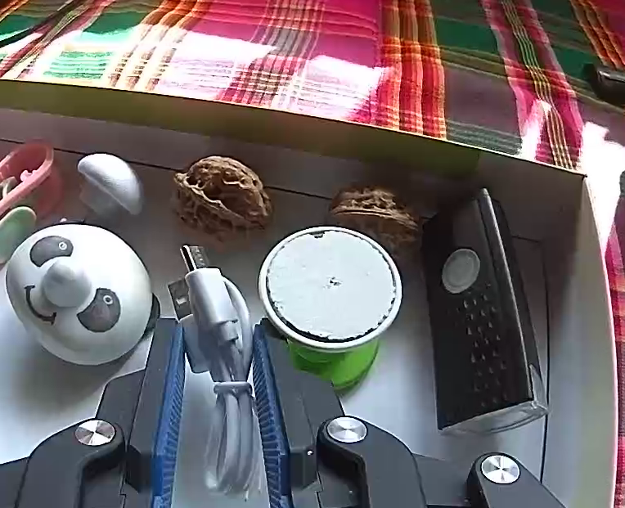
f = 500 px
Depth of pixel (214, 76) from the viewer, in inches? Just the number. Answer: 8.5
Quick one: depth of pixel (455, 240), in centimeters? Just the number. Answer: 14.3
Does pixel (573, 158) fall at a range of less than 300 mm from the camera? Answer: yep
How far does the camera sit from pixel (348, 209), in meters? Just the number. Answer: 0.143
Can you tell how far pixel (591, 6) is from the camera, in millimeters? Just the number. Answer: 306
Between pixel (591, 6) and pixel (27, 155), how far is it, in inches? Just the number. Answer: 15.1
